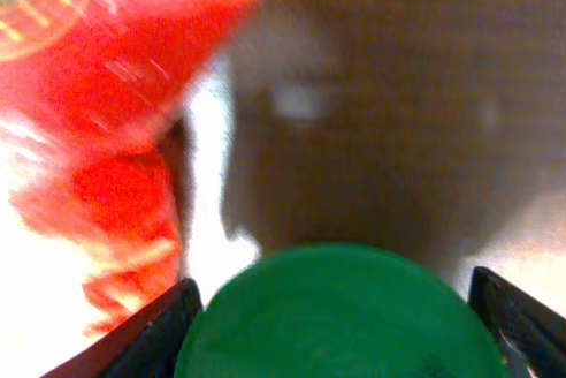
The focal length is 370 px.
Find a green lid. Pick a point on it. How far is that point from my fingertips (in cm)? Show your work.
Where the fingertips would meet: at (326, 306), depth ≈ 9.5 cm
Green lid: at (336, 310), depth ≈ 7.3 cm
Forward = object depth - fingertip depth = 7.3 - 9.5 = -2.2 cm
Right of the fingertips ≈ 0.2 cm
Down from the fingertips ≈ -0.7 cm
Straight-line distance = √(forward² + right² + down²) = √((-2.2)² + 0.2² + (-0.7)²) = 2.3 cm
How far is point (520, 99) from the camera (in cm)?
8.0
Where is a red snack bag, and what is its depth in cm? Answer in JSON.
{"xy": [91, 36], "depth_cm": 5.0}
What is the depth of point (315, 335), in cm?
7.0
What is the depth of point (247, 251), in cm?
11.0
